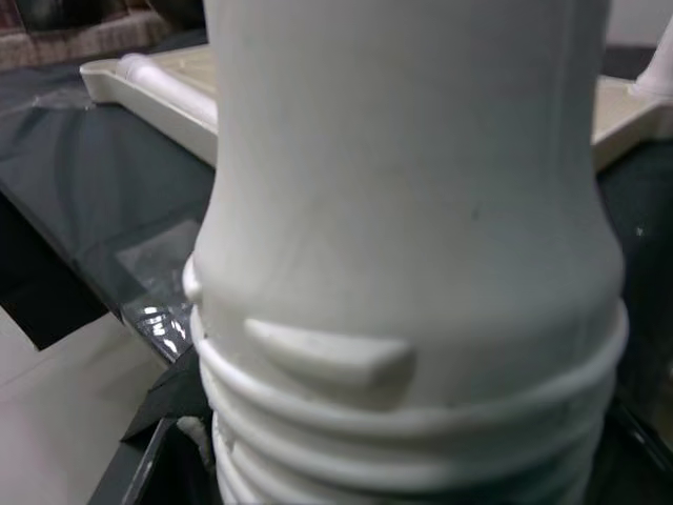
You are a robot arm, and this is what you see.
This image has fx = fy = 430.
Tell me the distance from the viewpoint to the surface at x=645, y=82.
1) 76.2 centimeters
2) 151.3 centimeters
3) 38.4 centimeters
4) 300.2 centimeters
3)
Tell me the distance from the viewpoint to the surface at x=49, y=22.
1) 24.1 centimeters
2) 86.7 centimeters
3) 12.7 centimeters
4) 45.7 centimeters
2)
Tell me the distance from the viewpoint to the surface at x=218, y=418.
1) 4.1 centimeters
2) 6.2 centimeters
2)
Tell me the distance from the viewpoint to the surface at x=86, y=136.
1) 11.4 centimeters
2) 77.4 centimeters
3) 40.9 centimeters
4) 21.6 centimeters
3)
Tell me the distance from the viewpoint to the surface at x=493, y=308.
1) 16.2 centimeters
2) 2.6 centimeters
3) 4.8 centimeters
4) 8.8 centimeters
3)
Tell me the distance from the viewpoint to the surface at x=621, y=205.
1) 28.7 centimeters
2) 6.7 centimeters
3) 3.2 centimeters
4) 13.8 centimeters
1)
